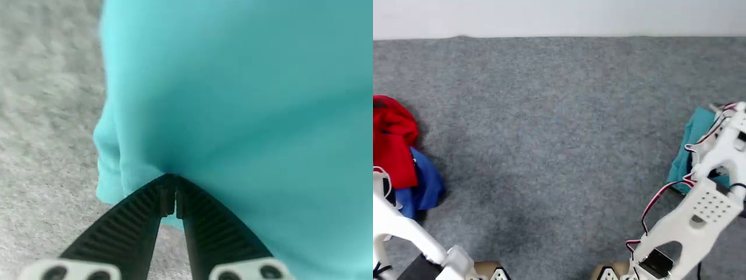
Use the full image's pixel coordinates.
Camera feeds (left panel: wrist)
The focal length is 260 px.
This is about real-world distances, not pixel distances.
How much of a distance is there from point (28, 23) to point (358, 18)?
0.12 meters

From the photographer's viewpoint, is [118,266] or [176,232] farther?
[176,232]

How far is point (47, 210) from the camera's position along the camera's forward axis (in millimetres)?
190

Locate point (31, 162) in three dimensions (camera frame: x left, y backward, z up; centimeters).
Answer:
(9.7, -15.9, -1.3)

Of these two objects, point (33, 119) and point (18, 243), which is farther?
point (18, 243)

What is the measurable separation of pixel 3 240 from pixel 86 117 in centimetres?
18.4

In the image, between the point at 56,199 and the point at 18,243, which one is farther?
the point at 18,243

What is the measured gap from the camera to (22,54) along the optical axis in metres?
0.12

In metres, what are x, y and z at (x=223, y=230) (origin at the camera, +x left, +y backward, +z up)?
(-0.011, -0.095, -0.033)

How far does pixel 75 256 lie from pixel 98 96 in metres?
0.07

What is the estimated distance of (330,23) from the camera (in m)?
0.09

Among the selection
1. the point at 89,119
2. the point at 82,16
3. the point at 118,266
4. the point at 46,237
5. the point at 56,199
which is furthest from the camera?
the point at 46,237

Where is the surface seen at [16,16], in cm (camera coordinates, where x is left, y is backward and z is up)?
(7.1, -10.5, 5.0)

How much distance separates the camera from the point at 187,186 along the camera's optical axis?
0.12 meters

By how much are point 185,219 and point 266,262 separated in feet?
0.14

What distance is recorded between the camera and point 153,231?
106 millimetres

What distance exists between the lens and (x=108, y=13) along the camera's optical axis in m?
0.10

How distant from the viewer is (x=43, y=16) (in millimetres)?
104

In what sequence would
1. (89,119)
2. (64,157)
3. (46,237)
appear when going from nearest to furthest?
(89,119) < (64,157) < (46,237)

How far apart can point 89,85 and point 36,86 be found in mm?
27

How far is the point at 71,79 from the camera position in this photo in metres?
0.12

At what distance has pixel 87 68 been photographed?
0.12m

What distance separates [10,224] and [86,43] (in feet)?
0.60
